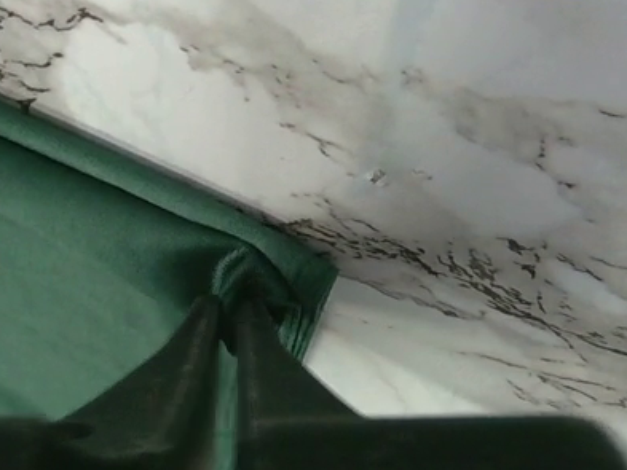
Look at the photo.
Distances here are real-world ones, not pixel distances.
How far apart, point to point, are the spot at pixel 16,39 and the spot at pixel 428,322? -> 11.0 centimetres
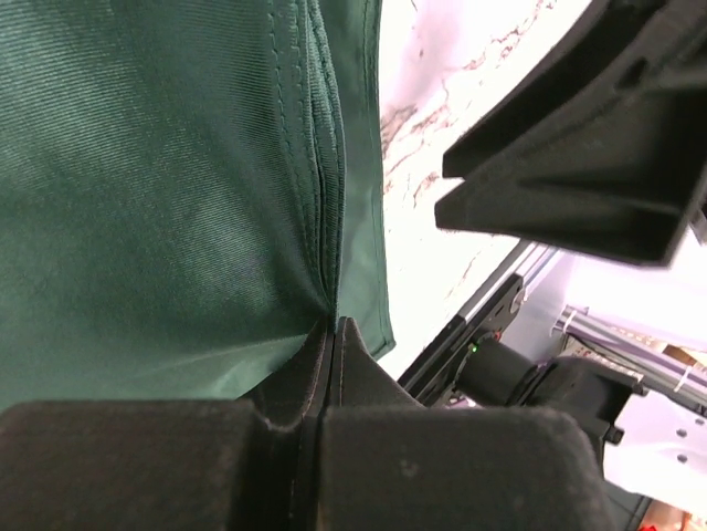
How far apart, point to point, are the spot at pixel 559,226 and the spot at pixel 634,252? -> 2.5 centimetres
